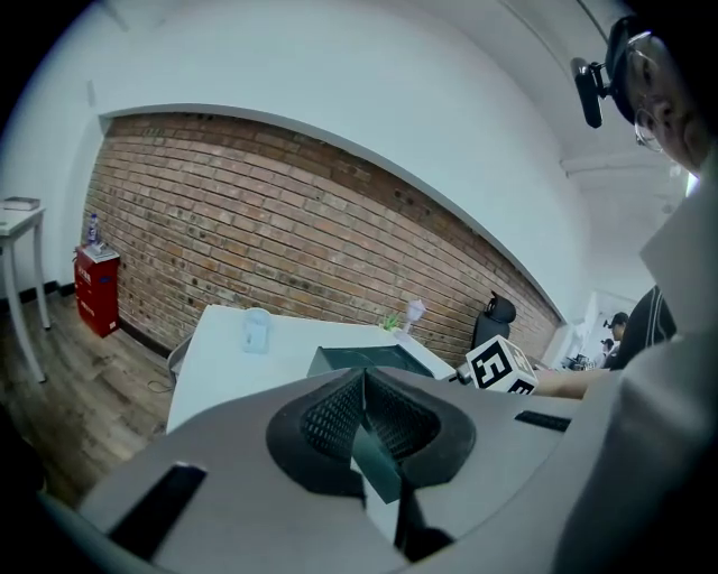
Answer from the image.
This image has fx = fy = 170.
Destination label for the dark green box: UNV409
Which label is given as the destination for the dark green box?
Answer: UNV409
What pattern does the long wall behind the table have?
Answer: Rows of bricks
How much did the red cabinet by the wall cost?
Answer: The photo can't show what the red cabinet cost.
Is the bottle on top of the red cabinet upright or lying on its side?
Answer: The bottle is standing upright.
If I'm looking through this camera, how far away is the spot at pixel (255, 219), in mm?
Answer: 647 mm.
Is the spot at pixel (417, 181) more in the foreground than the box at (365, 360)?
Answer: No.
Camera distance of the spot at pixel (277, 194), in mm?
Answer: 643 mm.
